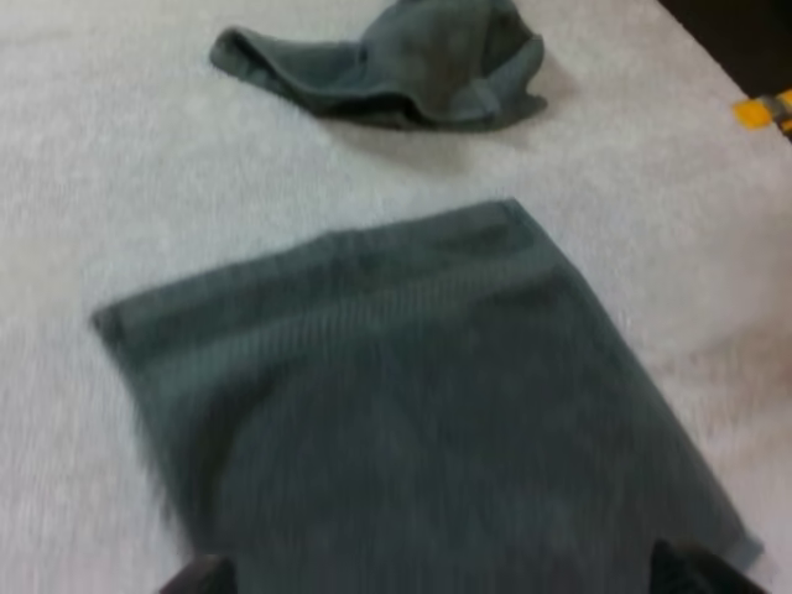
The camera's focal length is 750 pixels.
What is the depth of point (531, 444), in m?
0.343
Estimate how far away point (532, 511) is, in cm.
32.9
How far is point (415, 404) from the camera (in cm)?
33.7
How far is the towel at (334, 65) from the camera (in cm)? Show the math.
Real span ≈ 19.3 cm
Endpoints: (214, 65), (540, 65)
Apparent span = 540 - 214 = 326 px
Depth = focal length * real span / apparent span = 750 * 19.3 / 326 = 44.4 cm
